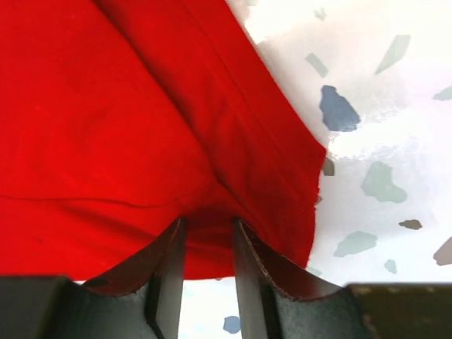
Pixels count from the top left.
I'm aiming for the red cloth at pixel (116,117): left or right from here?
left
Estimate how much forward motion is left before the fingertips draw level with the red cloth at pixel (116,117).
approx. 3.6 centimetres
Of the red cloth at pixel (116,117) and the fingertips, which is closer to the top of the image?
the red cloth at pixel (116,117)
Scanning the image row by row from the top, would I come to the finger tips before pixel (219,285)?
yes
